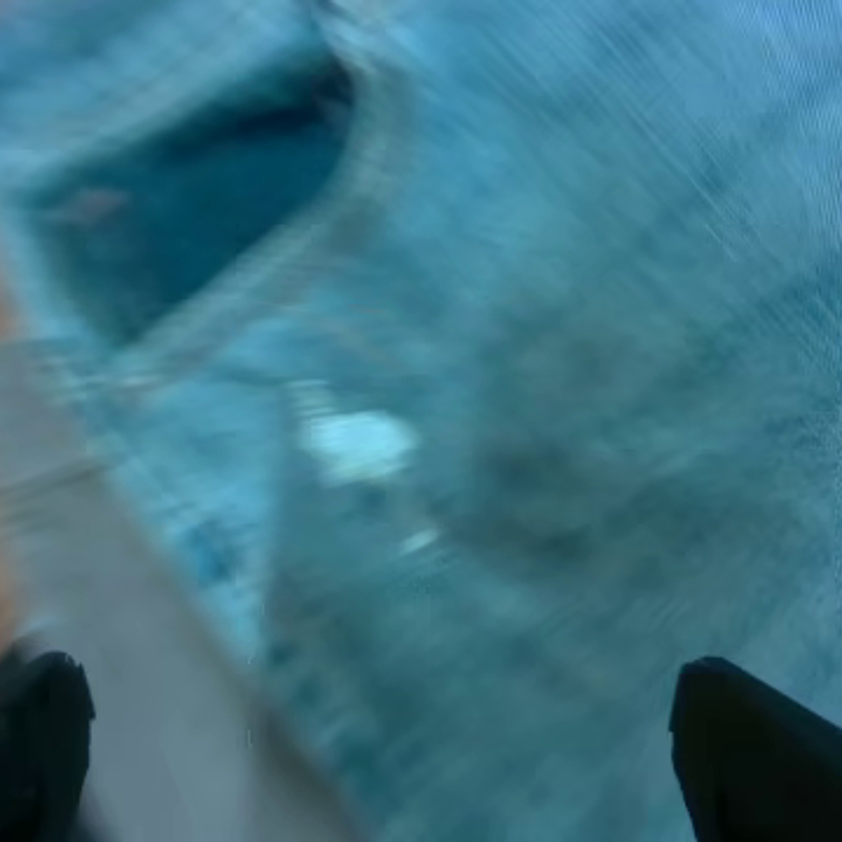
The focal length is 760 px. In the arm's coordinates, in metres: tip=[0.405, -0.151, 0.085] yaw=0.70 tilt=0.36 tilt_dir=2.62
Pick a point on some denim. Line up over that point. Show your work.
Denim: pixel (637, 389)
Going straight down, the gripper lands at: (421, 549)
Error right in the image ≈ 0.046 m
Error up in the image ≈ 0.034 m
Image right, in the arm's axes = (cos(yaw), sin(yaw)) = (cos(0.70), sin(0.70)) = (0.765, 0.644)
Image up, in the arm's axes = (-sin(yaw), cos(yaw)) = (-0.644, 0.765)
Move = error right · image right + error up · image up = 0.046 · (0.765, 0.644) + 0.034 · (-0.644, 0.765) = (0.013, 0.056) m
Goal = tip + move = (0.405, -0.151) + (0.013, 0.056) = (0.418, -0.095) m
Length of the move = √(0.013² + 0.056²) = 0.057 m
Lined up before moving (within 0.02 m)? 0.057 ≥ 0.02, so no
